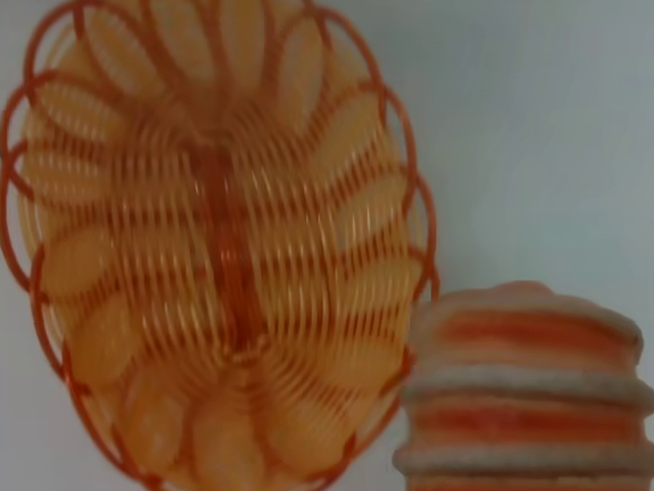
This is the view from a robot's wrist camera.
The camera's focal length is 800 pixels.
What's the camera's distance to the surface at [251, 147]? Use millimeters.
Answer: 299
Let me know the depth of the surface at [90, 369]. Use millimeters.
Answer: 255
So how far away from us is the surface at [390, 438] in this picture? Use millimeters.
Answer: 300
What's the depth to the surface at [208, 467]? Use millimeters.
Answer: 263
